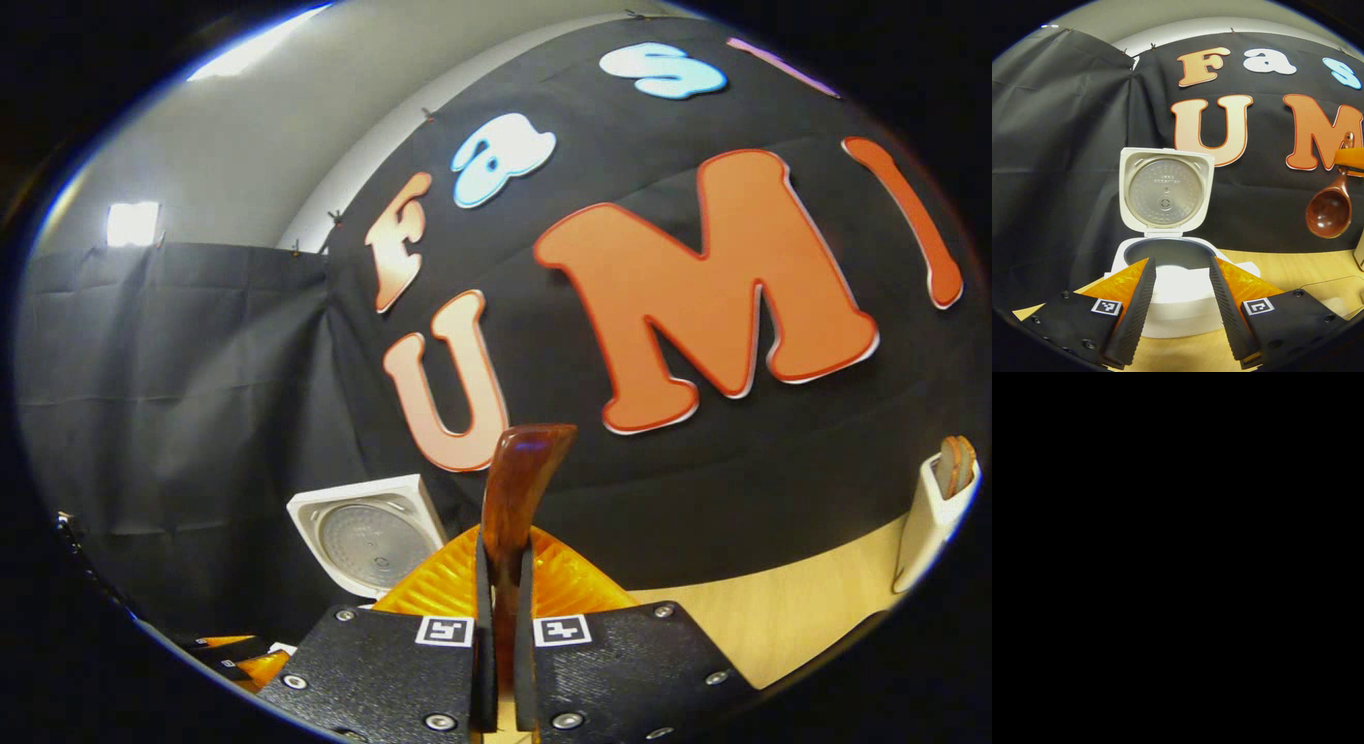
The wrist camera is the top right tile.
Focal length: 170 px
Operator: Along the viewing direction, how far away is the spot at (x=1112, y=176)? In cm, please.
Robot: 71.6 cm
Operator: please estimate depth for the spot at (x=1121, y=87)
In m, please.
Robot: 0.773 m
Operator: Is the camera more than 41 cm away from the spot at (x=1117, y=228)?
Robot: Yes
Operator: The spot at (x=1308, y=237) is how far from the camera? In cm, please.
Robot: 46.0 cm
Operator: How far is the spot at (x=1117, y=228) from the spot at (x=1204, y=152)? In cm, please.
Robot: 52.7 cm
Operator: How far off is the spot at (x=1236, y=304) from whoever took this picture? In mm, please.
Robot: 66 mm
